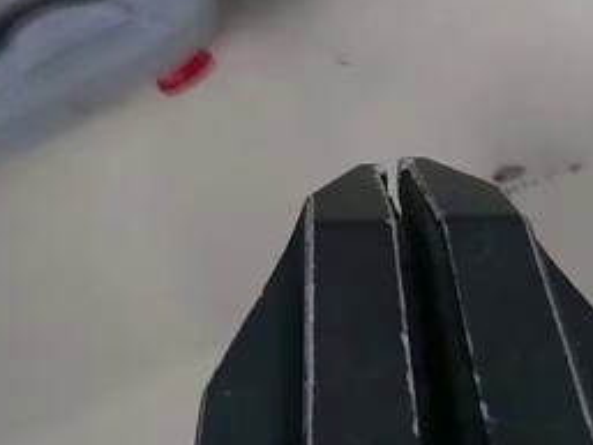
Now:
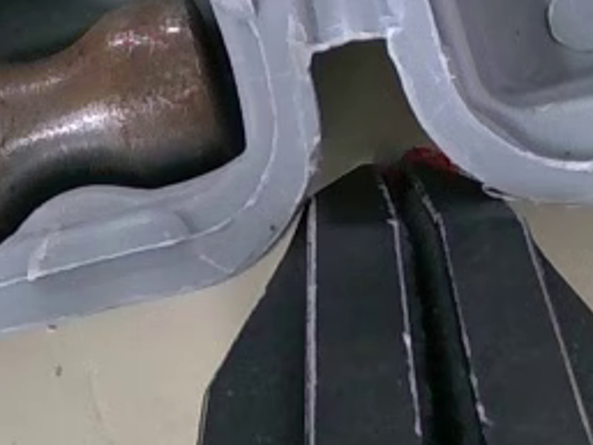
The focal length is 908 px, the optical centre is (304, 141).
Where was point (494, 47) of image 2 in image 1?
out of view
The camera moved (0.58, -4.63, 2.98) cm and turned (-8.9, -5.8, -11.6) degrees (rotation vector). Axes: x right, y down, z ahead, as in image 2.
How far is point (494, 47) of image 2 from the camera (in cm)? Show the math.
Match in image 1: out of view, so can't triangulate
Depth by eye ≈ 9.3 cm
